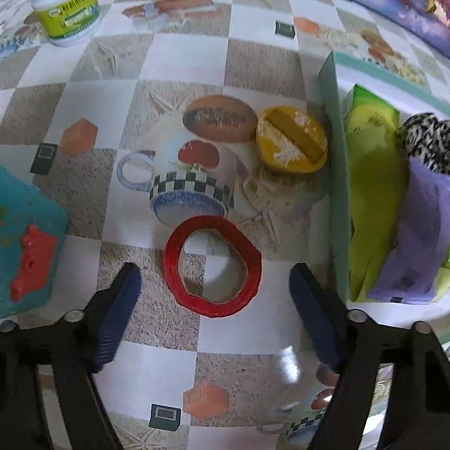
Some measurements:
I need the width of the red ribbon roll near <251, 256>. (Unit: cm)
roughly 5.6 cm
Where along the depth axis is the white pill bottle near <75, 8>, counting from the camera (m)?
0.138 m or so.
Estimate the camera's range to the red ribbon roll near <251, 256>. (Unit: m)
Around 0.133 m.
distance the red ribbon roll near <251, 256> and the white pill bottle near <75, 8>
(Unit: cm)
Estimated: 23.9 cm.
